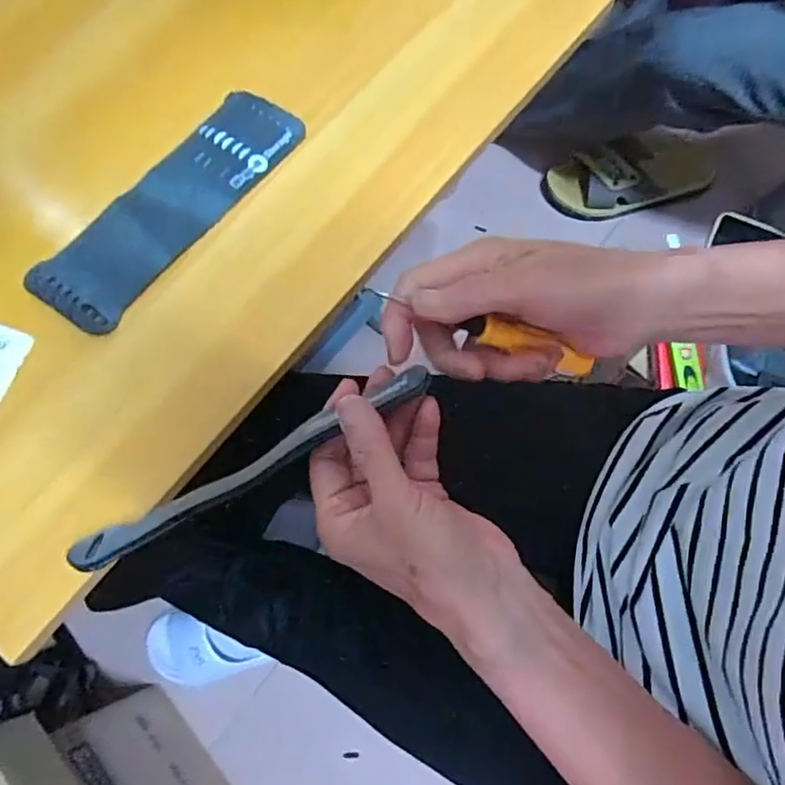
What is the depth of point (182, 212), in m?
0.38
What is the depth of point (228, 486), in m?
0.28
